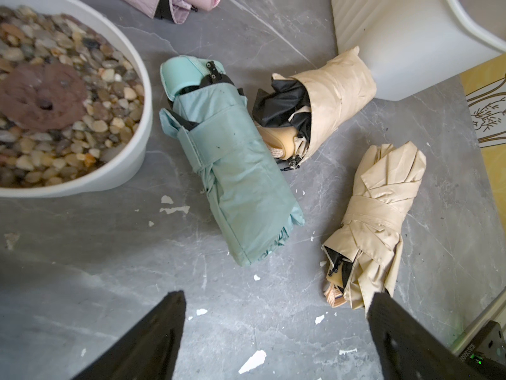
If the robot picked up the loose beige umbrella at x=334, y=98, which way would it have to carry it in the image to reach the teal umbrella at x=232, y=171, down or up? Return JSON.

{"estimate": "down"}

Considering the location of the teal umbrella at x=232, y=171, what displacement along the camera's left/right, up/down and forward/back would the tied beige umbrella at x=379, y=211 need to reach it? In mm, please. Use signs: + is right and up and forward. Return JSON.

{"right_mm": -142, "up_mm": 36, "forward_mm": -58}

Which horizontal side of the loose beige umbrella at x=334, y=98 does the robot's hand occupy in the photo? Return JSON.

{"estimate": "left"}

